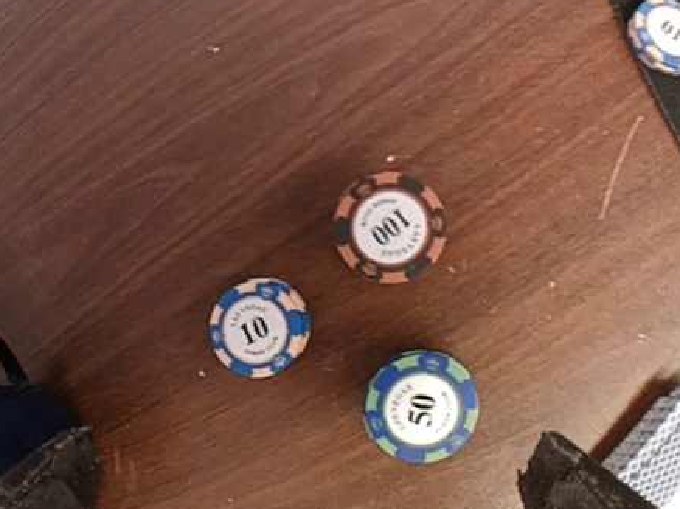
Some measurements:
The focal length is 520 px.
Query: Sideways move to line up with the blue poker chip at column 423, row 401, please. Measure in cm. Answer in JSON. Count right as positive.
Result: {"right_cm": 4.0}
Query: Does the TCP fall short of the blue poker chip at column 423, row 401 after 10 centimetres along its heading? Answer in JSON.
Result: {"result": false}
